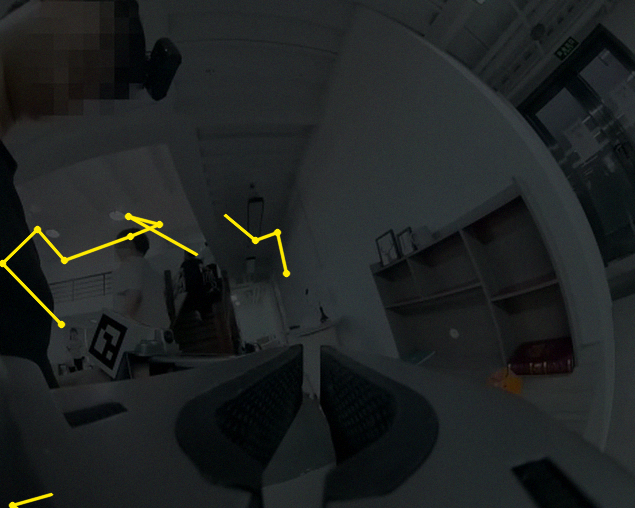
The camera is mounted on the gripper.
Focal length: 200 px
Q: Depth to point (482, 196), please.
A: Around 657 millimeters.
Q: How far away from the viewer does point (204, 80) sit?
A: Around 1132 millimeters.
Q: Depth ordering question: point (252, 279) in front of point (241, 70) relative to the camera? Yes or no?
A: No.
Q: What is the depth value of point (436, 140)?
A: Around 780 millimeters.
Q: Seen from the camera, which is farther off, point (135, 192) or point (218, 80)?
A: Point (135, 192).
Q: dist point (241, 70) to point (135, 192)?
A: Around 2567 millimeters.
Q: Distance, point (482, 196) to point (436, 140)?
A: Around 335 millimeters.
